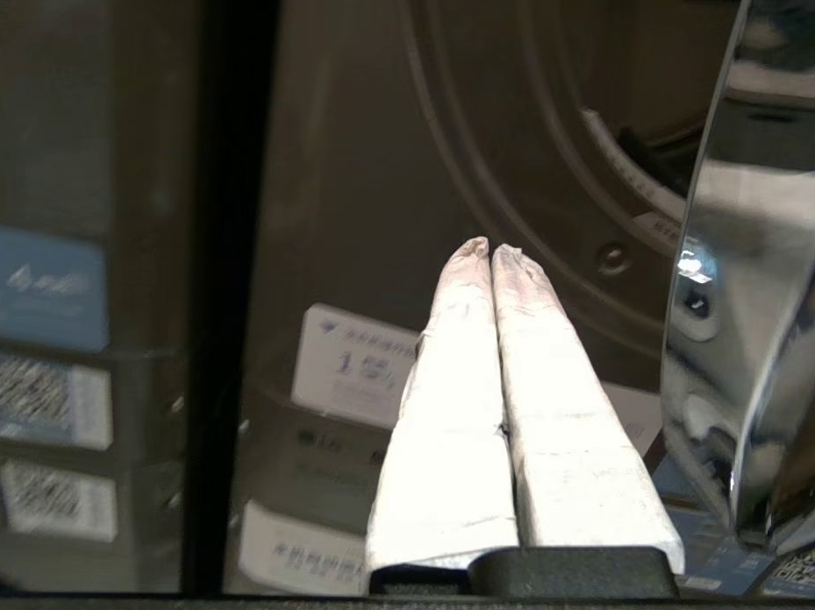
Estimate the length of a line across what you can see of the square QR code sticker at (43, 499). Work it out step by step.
Physical span ≈ 10.4 cm
Endpoints: (2, 495), (116, 507)
Span in the image = √((116 - 2)² + (507 - 495)²) = 115 px
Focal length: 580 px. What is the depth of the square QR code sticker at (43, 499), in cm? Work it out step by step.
Depth = focal length · physical span / span in the image = 580 · 10.4 / 115 = 52.5 cm
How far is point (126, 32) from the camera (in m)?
0.342
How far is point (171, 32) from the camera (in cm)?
35.2
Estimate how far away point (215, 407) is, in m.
0.557
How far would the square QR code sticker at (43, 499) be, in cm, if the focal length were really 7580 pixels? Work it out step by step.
Depth = focal length · physical span / span in the image = 7580 · 10.4 / 115 = 685.5 cm
